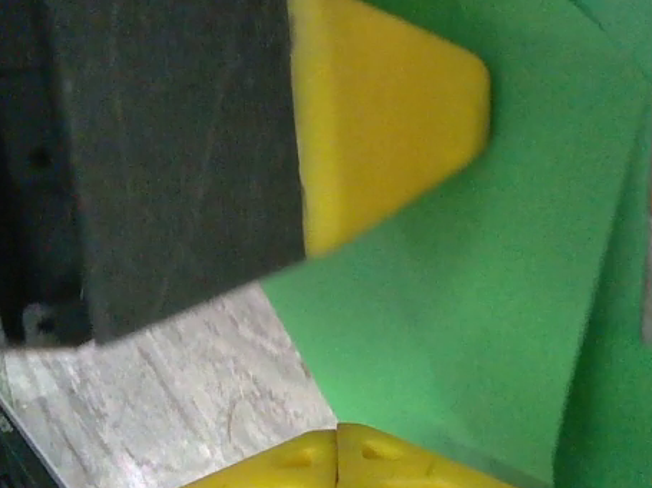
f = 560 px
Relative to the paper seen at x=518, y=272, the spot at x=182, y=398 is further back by 0.100m.
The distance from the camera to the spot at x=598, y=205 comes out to 0.086m.
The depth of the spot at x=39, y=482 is 0.342m.
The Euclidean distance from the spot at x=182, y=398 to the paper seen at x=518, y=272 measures 0.140m.
